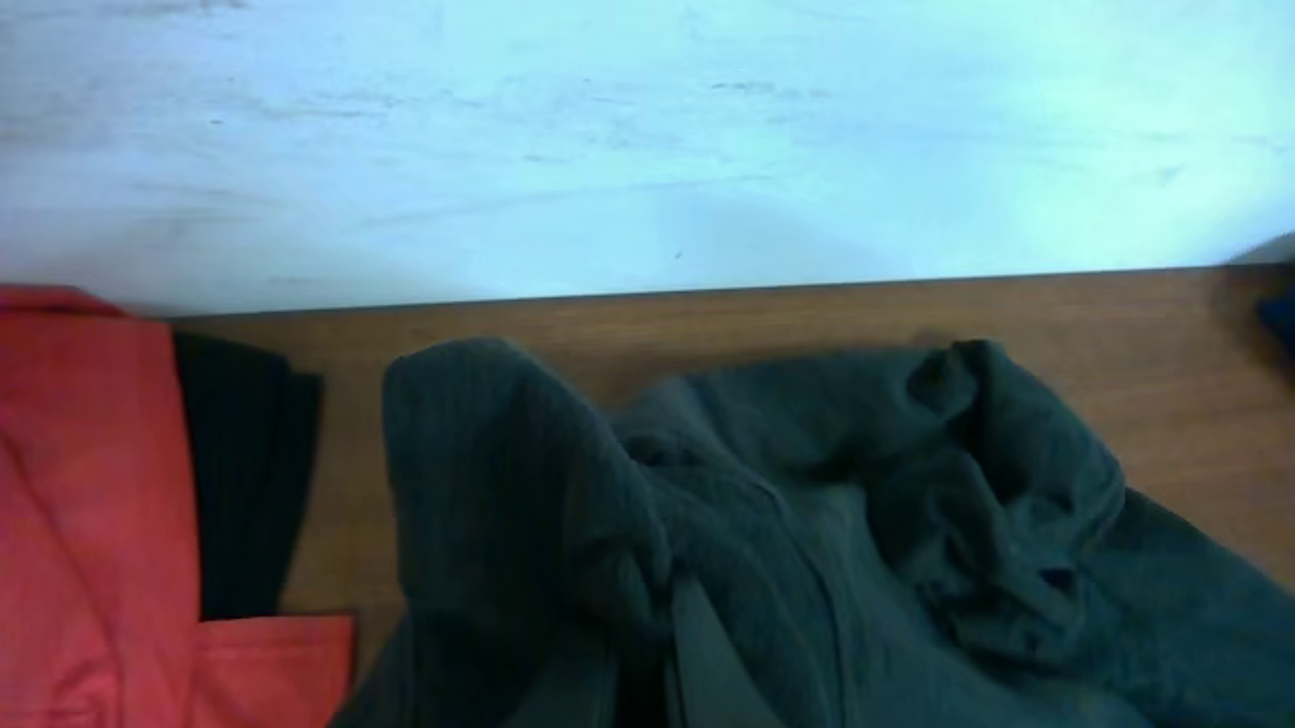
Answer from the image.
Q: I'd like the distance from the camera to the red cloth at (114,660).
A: 23.7 centimetres
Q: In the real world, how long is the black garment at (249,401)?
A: 12.3 centimetres
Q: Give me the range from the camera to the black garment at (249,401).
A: 29.9 centimetres
